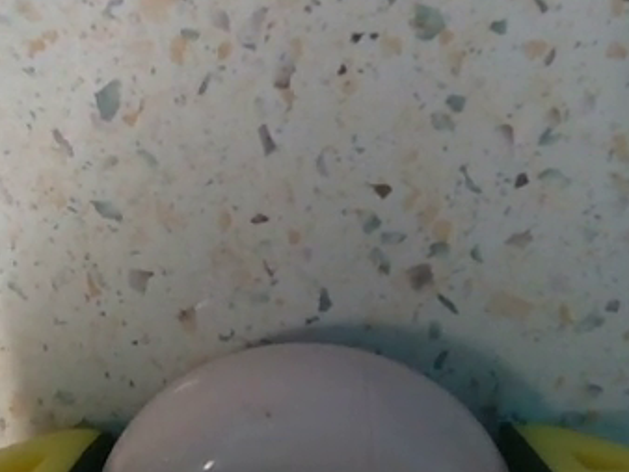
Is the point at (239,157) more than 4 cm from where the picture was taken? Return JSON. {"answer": true}
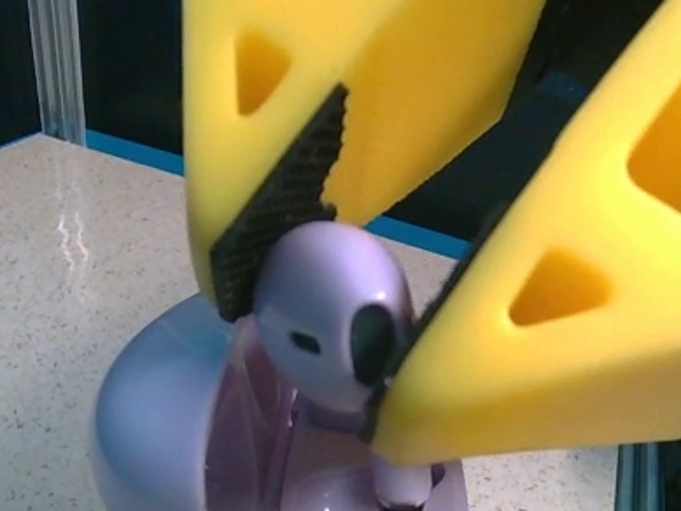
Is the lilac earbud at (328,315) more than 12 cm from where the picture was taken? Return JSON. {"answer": false}
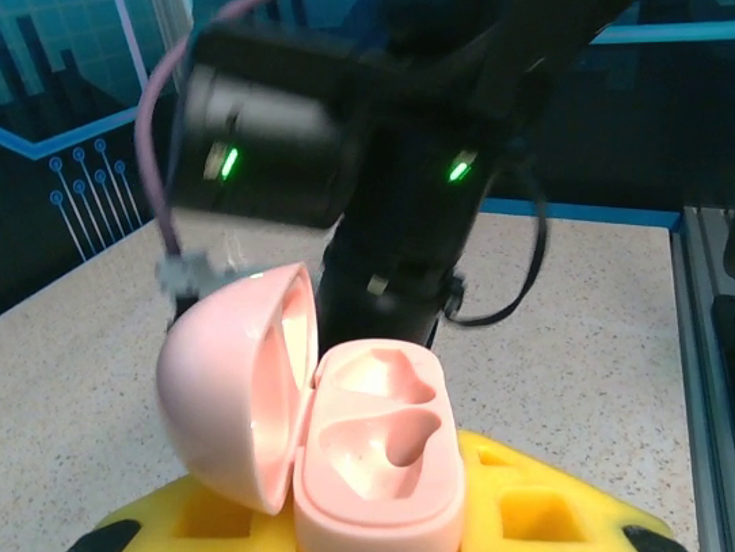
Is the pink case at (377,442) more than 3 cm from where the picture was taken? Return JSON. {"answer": true}
